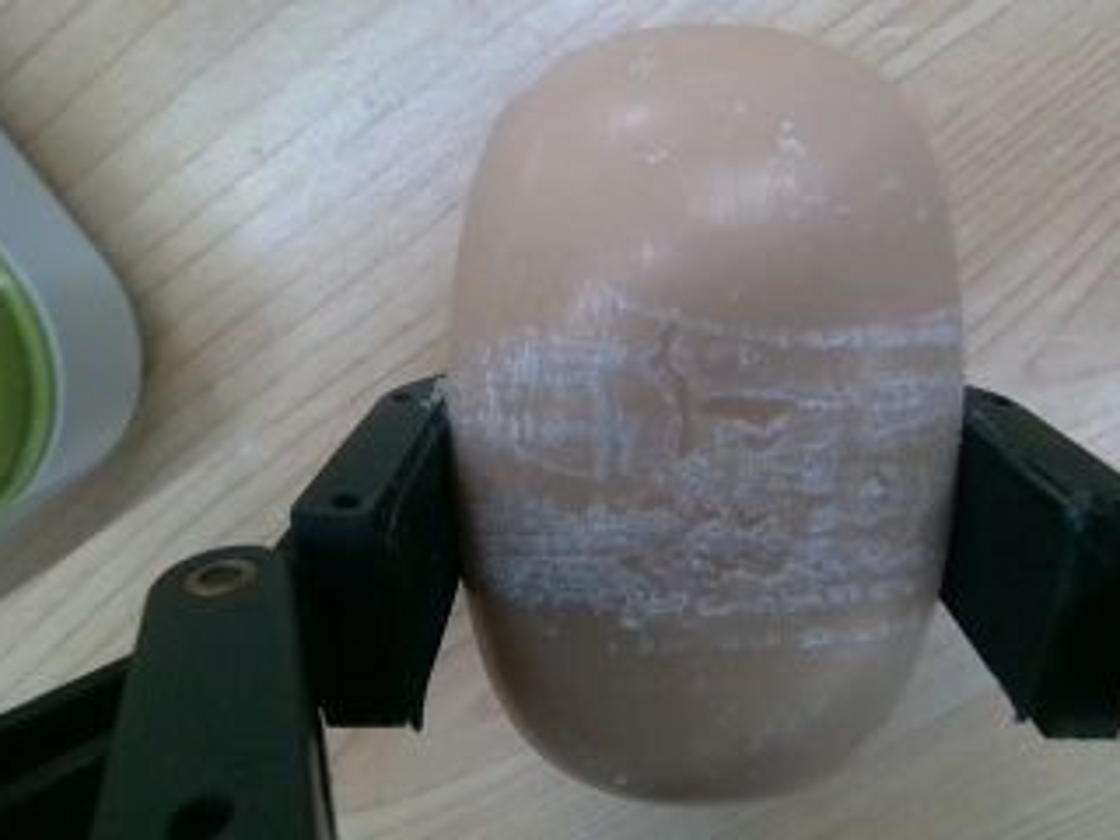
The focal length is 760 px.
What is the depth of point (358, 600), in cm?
6.5
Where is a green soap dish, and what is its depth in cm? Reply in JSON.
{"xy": [1, 316], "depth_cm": 8.8}
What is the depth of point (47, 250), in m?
0.10
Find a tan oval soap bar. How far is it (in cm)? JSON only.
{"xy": [708, 358], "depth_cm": 6.3}
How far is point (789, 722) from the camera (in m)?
0.07
